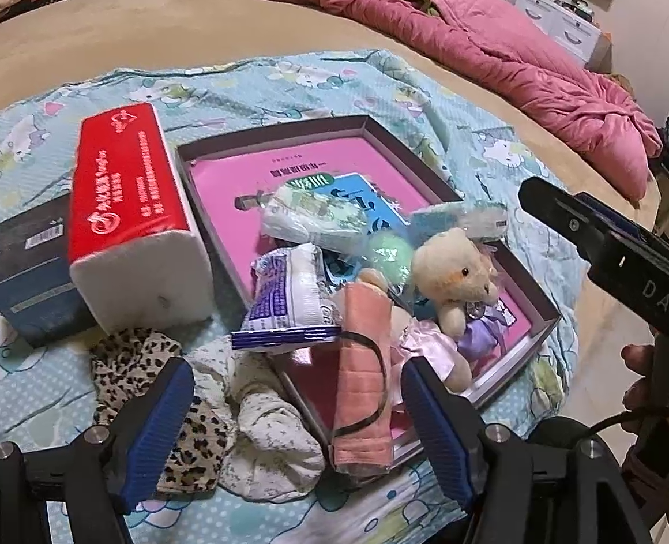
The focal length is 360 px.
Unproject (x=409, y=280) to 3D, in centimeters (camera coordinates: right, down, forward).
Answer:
(4.7, 0.5, 21.8)

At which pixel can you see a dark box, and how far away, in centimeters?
(25, 274), 15.4 centimeters

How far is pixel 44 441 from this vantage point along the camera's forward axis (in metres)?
0.15

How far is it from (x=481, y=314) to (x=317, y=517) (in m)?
0.16

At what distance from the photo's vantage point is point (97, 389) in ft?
0.57

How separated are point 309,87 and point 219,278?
36.6 cm

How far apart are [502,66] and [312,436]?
0.78 m

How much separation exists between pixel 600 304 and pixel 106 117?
55.9cm

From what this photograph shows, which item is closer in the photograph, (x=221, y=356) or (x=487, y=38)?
(x=221, y=356)

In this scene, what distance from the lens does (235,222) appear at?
0.916 feet

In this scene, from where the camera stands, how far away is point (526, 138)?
1.748 ft

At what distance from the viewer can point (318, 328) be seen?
17.8 cm

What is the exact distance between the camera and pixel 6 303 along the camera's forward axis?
153 millimetres

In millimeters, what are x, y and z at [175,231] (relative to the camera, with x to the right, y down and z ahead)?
(-80, -21, 165)

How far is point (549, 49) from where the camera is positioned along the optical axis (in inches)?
26.88

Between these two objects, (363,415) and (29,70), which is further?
(29,70)

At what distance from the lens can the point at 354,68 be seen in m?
0.56

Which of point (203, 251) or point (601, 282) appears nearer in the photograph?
point (601, 282)
